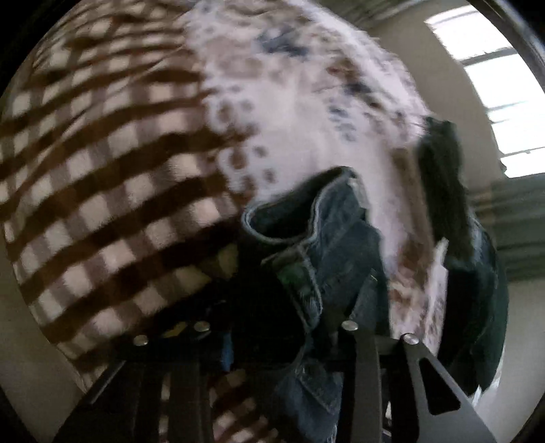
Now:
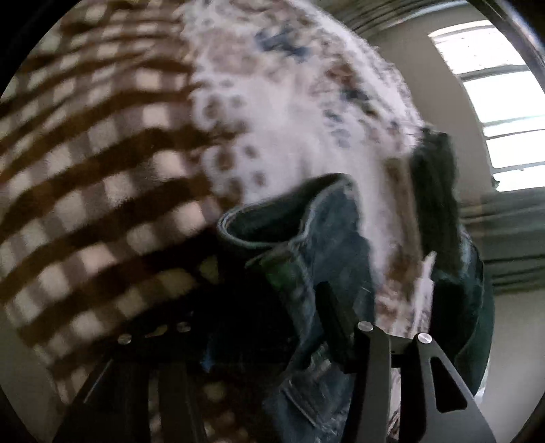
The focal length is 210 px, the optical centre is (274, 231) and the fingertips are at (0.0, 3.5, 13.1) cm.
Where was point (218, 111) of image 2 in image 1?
[229, 115]
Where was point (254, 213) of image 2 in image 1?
[269, 209]
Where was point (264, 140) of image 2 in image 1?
[273, 139]
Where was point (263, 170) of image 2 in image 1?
[273, 168]
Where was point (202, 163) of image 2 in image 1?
[217, 162]
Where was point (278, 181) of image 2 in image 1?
[287, 177]
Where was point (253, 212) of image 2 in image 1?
[268, 208]
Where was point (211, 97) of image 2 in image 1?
[222, 102]
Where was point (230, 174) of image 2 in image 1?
[243, 172]
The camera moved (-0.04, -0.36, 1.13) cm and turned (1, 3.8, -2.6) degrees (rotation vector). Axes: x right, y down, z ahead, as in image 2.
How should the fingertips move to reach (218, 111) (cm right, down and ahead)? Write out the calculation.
Match in image 1: (229, 115)
Lens distortion: too large to triangulate
Depth ≈ 12.4 cm
Right of the camera ≈ -3.9 cm
Down from the camera ≈ -8.2 cm
Offset = (right, down, depth) − fingertips = (-3.9, -8.2, 12.4) − (0.0, 3.5, 13.1) = (-3.9, -11.7, -0.7) cm
Would closing now pinch that exact spot? no
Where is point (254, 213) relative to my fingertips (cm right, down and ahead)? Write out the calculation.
Match in image 1: (269, 209)
Lens distortion: small
With the camera's turn undone = (269, 209) rotated by (-1, -3.8, 2.6) degrees = (256, 212)
Disparity in x = 256 − 254 = 2 px, too small to triangulate
Depth ≈ 12.3 cm
Right of the camera = (x − centre x) × depth ÷ focal length = (254 − 274) × 12.3 ÷ 210 = -1.2 cm
Down from the camera = (y − centre y) × depth ÷ focal length = (213 − 231) × 12.3 ÷ 210 = -1.1 cm
Offset = (right, down, depth) − fingertips = (-1.2, -1.1, 12.3) − (0.0, 3.5, 13.1) = (-1.2, -4.6, -0.8) cm
Would closing now pinch that exact spot? no
